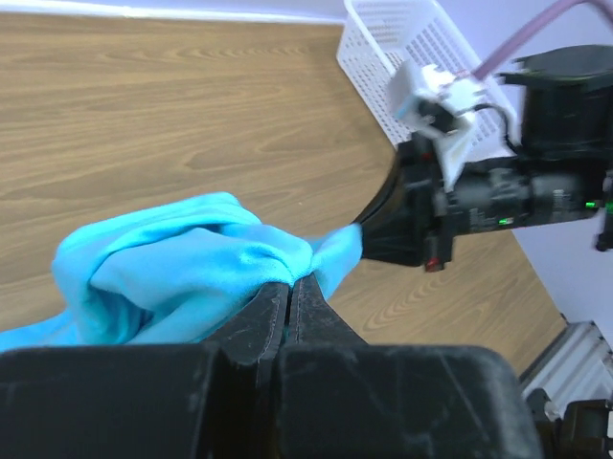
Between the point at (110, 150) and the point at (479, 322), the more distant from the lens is the point at (479, 322).
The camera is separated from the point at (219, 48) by fifty-six centimetres.
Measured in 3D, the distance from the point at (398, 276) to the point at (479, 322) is sixteen centimetres.
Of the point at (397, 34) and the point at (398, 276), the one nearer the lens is the point at (398, 276).
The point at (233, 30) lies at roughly fifty-nine centimetres from the camera.
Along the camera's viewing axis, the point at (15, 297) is thirty-three centimetres out.
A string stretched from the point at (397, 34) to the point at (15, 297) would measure seventy-six centimetres.
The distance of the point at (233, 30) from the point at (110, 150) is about thirty centimetres.
